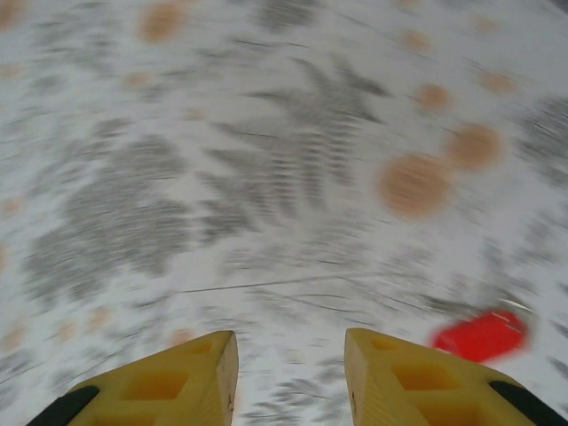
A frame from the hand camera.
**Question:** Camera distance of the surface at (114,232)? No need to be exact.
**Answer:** 25 cm

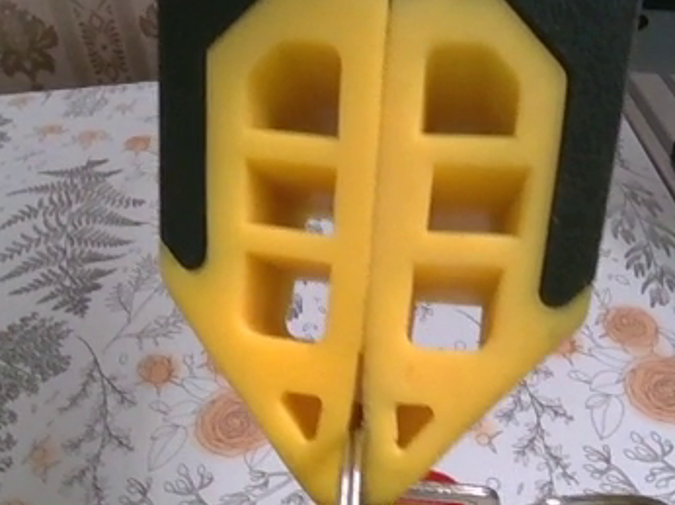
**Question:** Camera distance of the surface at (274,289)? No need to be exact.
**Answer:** 10 cm

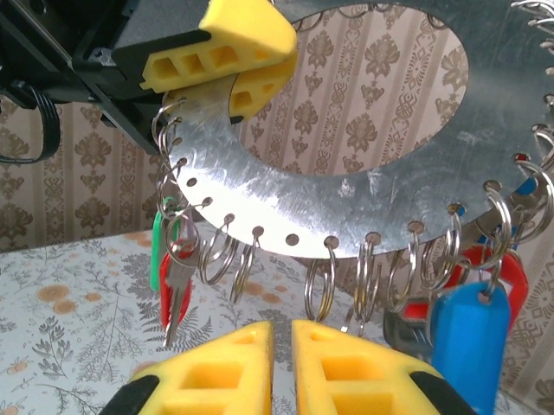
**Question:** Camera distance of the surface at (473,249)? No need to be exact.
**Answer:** 9 cm

